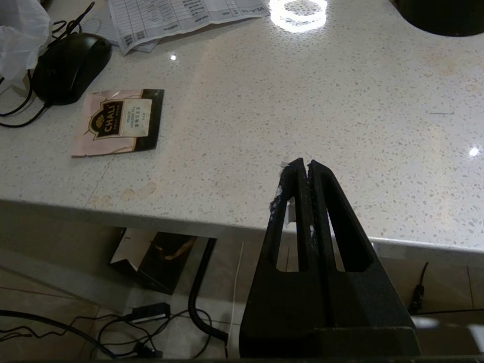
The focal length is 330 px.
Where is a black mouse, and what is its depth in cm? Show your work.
Position in the image: (75, 58)
Edge pixels: (42, 99), (93, 34)
Size in pixels = √((93 − 42)² + (99 − 34)²) = 83 px
Physical size ≈ 11.1 cm
Depth = focal length × physical size / size in pixels = 330 × 11.1 / 83 = 44.1 cm
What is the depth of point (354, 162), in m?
0.327
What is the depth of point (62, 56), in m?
0.413
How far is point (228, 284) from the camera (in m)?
1.139
